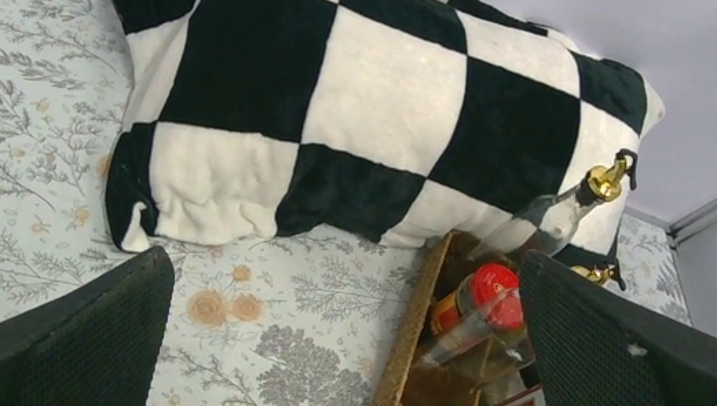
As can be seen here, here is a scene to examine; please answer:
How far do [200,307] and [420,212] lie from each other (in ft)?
0.84

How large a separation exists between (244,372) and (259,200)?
175 mm

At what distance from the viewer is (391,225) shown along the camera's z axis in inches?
26.71

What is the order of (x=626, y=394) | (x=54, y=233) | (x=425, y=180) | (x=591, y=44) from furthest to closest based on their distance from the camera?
(x=591, y=44)
(x=425, y=180)
(x=54, y=233)
(x=626, y=394)

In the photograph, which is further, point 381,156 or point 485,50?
point 485,50

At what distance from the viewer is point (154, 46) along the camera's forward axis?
2.148 feet

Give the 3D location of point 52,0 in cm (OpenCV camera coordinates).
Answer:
(-37.4, -24.7, 71.1)

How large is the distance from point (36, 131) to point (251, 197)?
23.4cm

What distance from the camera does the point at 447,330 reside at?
56.8 cm

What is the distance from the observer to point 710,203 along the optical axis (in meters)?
1.01

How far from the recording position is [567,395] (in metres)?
0.12

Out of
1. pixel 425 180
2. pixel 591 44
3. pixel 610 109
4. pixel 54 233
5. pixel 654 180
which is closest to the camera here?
pixel 54 233

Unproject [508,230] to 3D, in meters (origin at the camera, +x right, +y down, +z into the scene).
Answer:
(0.156, 0.028, 0.616)

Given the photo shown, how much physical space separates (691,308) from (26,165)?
97.4cm

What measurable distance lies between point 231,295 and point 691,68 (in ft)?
2.23

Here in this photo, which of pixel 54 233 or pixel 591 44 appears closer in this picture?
pixel 54 233

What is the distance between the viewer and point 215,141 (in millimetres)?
566

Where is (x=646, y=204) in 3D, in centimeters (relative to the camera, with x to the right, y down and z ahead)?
(50.3, 0.2, 103.2)

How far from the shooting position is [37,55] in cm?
66.1

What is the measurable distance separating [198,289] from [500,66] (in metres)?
0.40

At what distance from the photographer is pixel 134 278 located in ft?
0.40

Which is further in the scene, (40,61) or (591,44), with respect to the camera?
(591,44)

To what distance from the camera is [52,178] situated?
0.59 m
